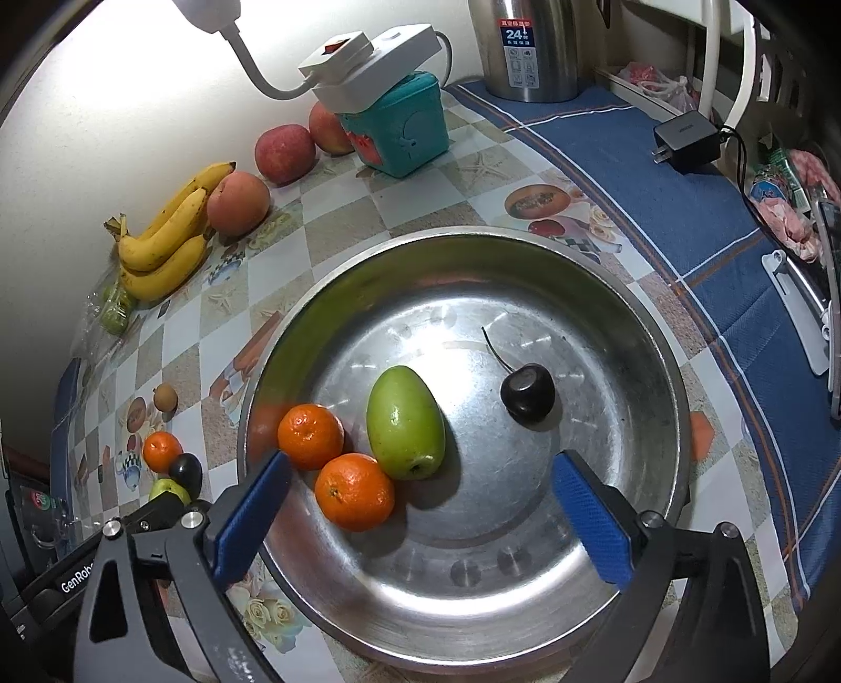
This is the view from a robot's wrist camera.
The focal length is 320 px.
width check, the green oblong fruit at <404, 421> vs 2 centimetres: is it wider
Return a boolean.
true
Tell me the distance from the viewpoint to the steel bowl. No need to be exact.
The steel bowl sits about 14 centimetres away.
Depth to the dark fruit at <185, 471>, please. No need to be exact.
I'd estimate 19 centimetres.
